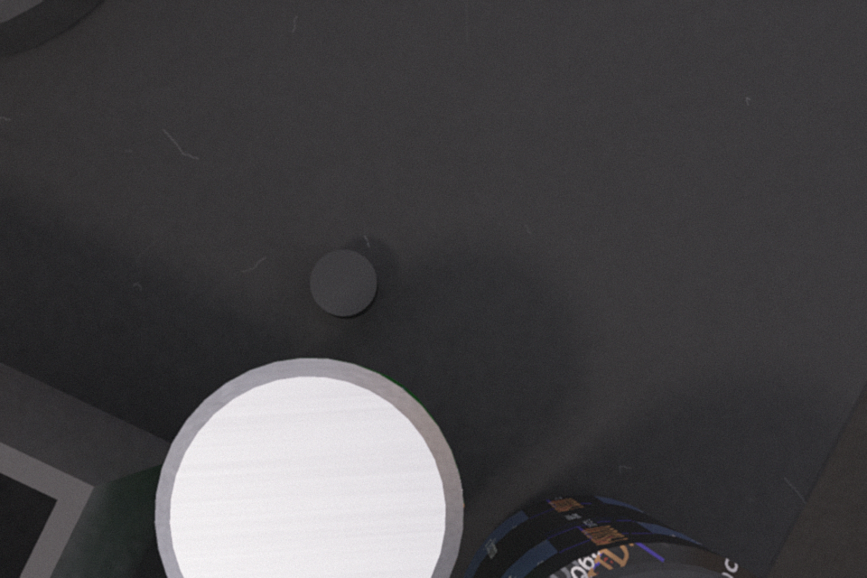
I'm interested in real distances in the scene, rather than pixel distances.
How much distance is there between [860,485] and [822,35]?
826 millimetres

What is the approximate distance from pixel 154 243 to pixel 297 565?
15.7cm

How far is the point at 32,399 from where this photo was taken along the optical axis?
1.115ft

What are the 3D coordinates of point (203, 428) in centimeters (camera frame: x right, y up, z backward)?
(-4.9, -3.0, -26.2)

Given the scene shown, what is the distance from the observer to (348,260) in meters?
0.368

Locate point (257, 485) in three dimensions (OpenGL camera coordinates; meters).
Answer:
(-0.037, -0.041, -0.261)

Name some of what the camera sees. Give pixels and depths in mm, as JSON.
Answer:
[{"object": "can", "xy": [310, 480], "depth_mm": 262}]

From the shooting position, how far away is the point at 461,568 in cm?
38.1

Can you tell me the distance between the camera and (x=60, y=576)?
0.272m

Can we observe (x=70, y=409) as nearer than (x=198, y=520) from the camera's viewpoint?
No

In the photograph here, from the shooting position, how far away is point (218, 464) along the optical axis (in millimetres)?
261

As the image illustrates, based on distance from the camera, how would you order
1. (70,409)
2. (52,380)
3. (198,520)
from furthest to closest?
(52,380), (70,409), (198,520)

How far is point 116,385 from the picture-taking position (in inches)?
15.09

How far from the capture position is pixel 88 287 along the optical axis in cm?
38.5

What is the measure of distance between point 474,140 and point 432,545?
165 millimetres

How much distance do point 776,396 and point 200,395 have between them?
17.9 centimetres

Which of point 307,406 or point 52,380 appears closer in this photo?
point 307,406

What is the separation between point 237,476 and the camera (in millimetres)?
261
